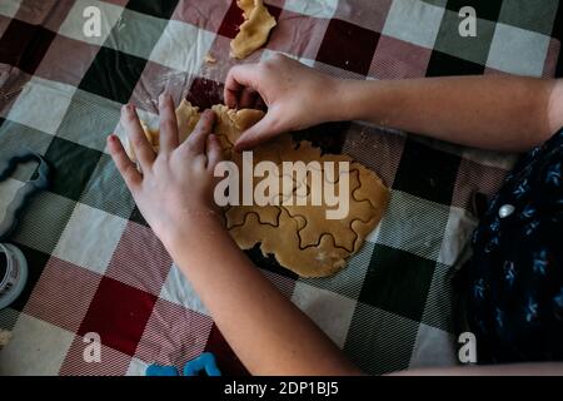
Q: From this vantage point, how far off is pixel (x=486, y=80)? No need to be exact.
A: Approx. 0.82 metres.
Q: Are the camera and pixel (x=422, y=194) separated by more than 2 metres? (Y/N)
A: N.
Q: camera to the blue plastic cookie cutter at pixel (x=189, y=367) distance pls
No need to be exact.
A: Approx. 0.77 metres.
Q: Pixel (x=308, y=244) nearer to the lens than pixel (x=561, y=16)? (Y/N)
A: Y.
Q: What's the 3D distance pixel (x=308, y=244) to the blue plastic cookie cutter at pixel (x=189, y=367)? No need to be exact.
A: Approx. 0.18 metres.
